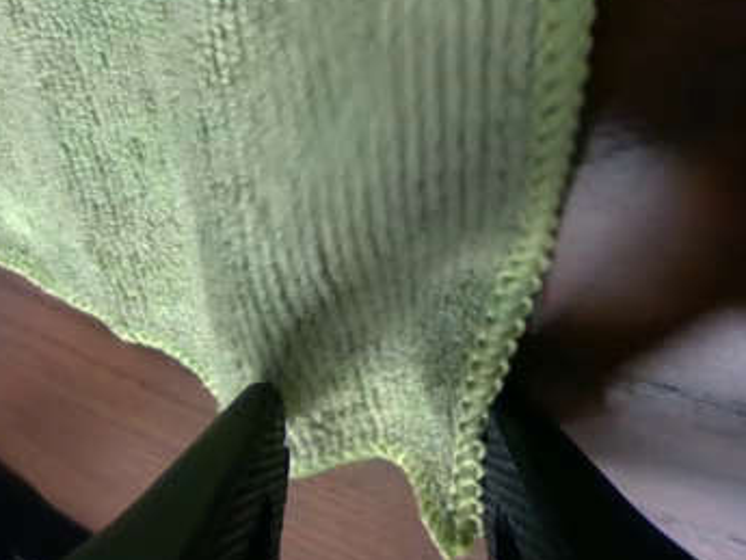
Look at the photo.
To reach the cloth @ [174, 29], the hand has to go left.
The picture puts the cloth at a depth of 3 inches.
